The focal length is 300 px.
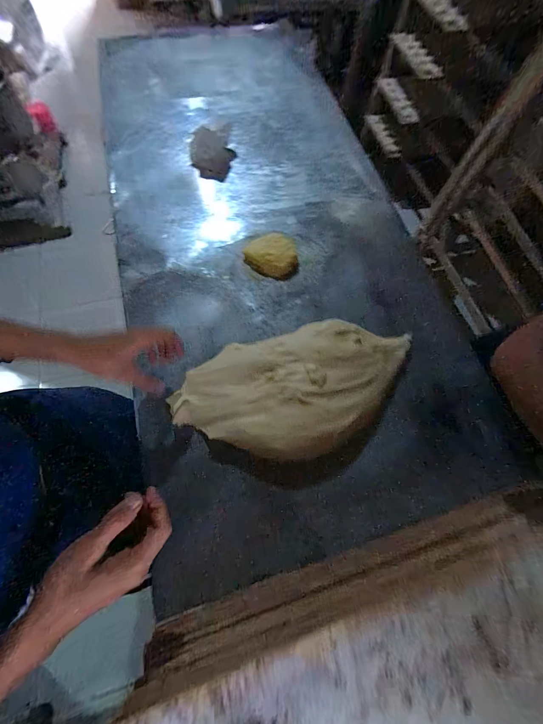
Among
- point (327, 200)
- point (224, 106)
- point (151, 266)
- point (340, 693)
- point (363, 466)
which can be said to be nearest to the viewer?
point (340, 693)

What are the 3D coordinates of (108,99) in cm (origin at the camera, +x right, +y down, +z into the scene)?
(-46.4, -74.8, 85.5)

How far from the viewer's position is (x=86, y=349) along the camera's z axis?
16.58 inches

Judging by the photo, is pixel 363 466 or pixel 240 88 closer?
pixel 363 466

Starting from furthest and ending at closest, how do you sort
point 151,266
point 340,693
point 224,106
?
point 224,106, point 151,266, point 340,693

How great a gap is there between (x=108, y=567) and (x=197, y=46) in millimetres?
1286

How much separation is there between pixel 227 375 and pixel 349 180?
0.613 metres

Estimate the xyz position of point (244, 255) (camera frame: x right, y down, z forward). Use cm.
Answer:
(-5.7, -22.0, 61.9)

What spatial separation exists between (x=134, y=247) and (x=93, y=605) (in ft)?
1.955

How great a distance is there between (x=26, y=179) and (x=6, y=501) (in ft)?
6.499

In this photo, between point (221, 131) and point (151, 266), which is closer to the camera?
point (151, 266)

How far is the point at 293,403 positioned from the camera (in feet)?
1.554

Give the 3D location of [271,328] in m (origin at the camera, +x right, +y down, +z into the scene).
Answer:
(0.000, -0.065, 0.576)

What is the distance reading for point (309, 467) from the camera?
0.472 m

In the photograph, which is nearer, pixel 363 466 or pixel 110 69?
pixel 363 466

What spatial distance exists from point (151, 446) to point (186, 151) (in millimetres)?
699

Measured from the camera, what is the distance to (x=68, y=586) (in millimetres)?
258

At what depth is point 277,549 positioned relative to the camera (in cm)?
40.9

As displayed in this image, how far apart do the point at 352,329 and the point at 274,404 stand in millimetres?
201

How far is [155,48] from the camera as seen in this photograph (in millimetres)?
906

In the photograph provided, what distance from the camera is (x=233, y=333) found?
0.568 m

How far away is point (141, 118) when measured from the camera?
0.799m

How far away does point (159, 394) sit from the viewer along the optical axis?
0.487m
